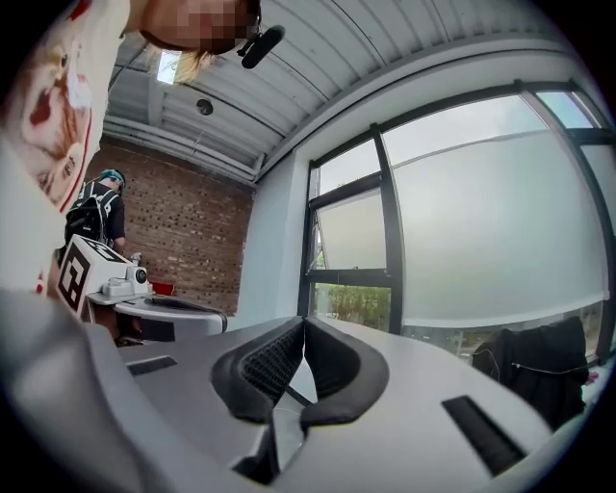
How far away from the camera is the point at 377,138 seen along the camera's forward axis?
1.252 m

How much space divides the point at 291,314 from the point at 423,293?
3.869 ft

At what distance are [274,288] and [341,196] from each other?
1.161 metres

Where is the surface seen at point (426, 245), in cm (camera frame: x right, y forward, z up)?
(86.3, 84.3, -2.8)

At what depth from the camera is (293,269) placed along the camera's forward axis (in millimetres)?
1485

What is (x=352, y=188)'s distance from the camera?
1363 mm

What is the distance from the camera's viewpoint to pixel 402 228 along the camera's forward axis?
0.977 metres

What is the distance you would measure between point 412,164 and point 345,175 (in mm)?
743

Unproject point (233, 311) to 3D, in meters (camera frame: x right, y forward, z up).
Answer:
(-1.108, 2.037, -1.112)

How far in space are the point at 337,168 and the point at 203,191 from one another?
2014 mm

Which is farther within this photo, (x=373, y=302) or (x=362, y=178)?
(x=362, y=178)

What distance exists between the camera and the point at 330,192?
5.184 feet

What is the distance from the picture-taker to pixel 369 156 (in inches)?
54.28

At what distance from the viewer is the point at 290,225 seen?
153.4cm

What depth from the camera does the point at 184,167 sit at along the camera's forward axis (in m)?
1.744

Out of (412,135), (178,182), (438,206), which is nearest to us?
(438,206)

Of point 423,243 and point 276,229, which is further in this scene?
point 276,229
